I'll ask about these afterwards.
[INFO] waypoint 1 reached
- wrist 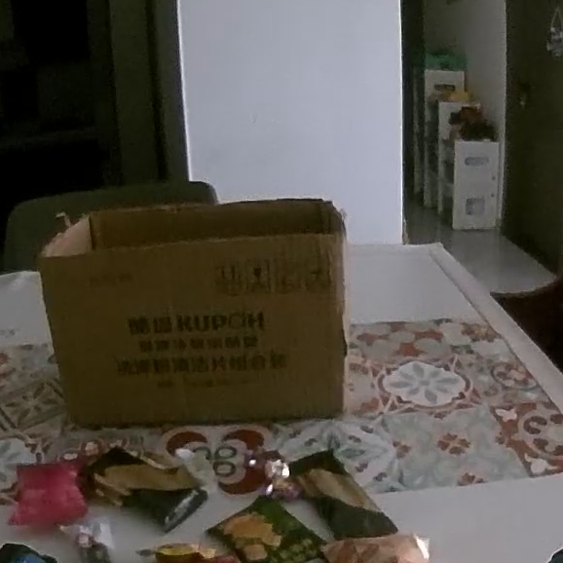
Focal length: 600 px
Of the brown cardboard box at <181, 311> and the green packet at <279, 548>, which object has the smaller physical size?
The green packet.
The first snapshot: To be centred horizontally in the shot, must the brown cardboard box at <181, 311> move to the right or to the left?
Right.
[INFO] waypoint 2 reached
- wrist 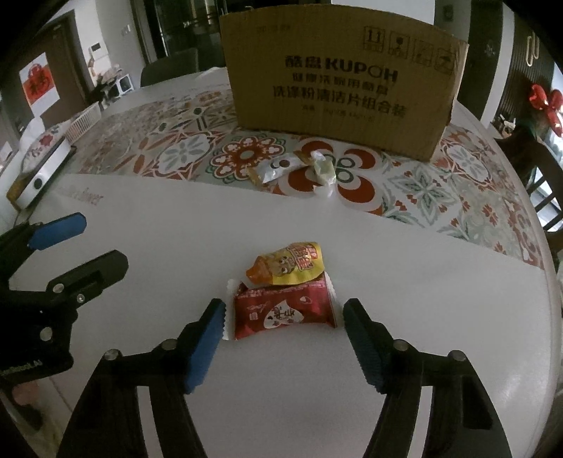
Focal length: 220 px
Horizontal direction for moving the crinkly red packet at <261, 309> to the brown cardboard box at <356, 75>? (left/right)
Right.
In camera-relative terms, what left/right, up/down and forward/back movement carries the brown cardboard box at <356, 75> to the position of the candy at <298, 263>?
Left: 5.6 centimetres, down: 15.8 centimetres and back: 2.3 centimetres.
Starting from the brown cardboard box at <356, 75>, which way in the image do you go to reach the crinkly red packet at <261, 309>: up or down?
Down.
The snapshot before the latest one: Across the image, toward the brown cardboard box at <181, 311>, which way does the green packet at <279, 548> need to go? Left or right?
Left.
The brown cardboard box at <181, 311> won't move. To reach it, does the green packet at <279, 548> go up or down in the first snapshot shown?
Up.
